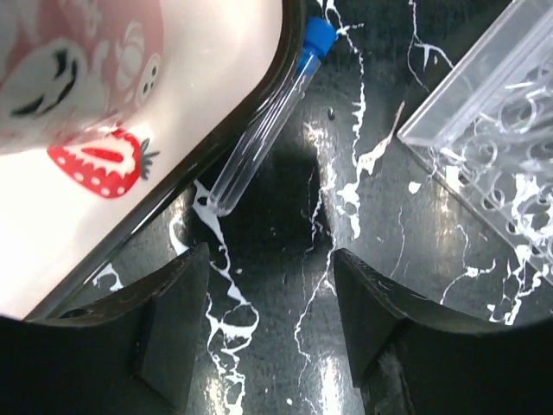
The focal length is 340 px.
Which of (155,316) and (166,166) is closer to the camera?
(155,316)

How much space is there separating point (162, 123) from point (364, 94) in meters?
0.086

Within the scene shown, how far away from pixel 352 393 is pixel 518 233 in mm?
122

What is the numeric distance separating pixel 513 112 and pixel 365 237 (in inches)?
3.05

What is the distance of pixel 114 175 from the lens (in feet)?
0.464

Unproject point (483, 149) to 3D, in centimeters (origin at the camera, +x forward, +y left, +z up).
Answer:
(14.7, -9.1, 2.7)

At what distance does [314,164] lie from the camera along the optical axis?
5.96 inches

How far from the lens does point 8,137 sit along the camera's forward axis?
0.235 ft

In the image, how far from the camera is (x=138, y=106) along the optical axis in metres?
0.127

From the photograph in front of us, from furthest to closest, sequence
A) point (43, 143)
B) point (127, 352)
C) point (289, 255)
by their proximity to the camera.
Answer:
point (289, 255), point (43, 143), point (127, 352)

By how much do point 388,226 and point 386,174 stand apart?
2.6cm

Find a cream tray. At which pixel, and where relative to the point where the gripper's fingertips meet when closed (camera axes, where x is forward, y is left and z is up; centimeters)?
[216, 78], offset (-1.9, 2.2, 7.1)

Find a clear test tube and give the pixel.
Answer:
(268, 121)

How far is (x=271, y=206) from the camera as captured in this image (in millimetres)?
155

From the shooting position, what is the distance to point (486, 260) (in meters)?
0.170

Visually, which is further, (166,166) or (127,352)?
(166,166)

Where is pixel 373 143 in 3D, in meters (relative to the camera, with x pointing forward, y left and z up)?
(0.151, -0.043, 0.030)

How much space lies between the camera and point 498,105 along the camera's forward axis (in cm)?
12.1

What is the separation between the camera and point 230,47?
0.127 m
